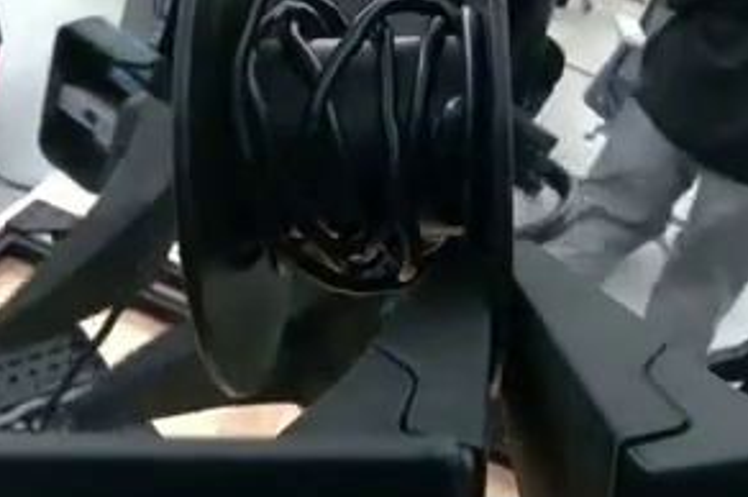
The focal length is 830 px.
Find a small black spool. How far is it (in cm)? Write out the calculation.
Location: (344, 103)
Edge pixels: (175, 142), (511, 142)
Apparent size = 511 - 175 = 336 px
True size ≈ 4.3 cm
Depth = focal length · true size / apparent size = 830 · 4.3 / 336 = 10.6 cm
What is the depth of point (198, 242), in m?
0.112
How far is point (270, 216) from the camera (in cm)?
11.9
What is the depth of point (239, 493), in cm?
3.5
